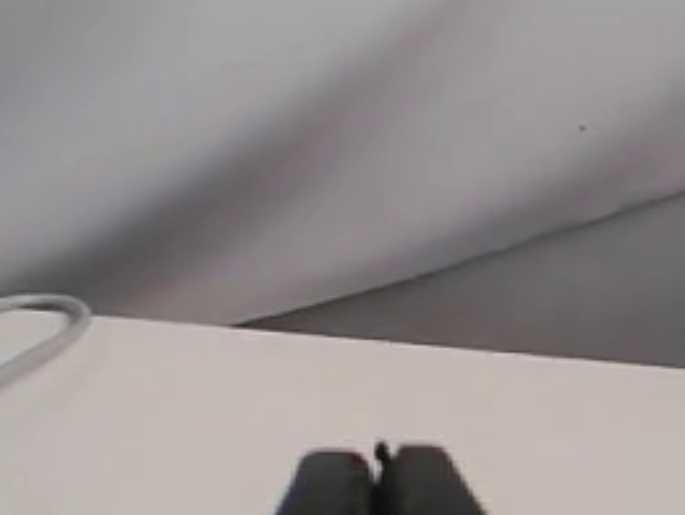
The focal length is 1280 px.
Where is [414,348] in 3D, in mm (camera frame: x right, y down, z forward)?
(39, 50, 701)

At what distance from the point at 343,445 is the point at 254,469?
48mm

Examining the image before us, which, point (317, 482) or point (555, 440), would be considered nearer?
point (317, 482)

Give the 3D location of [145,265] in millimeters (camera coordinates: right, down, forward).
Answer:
(-147, 6, 958)

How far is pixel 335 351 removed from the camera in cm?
68.8

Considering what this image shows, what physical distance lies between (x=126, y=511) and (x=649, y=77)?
20.86 inches

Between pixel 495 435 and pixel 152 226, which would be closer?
pixel 495 435

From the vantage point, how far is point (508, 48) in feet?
2.925

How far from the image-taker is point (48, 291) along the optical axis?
963 millimetres

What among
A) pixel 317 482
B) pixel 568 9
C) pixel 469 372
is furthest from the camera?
pixel 568 9

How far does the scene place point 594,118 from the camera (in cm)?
91.3

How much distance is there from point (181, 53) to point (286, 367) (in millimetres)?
310

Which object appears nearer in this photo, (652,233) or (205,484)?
(205,484)

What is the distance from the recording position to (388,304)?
0.976 m

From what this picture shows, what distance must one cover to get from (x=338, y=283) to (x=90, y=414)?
38.5 centimetres

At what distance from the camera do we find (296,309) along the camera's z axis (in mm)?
980

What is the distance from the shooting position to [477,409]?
644mm

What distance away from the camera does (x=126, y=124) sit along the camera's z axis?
911mm

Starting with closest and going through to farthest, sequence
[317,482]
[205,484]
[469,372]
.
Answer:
[317,482] → [205,484] → [469,372]

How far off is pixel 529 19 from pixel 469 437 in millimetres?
374

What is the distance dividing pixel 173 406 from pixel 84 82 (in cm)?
35.4

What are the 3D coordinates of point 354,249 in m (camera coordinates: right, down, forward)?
(0.009, -0.006, 0.955)

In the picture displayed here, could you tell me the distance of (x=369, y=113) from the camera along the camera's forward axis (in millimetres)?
910
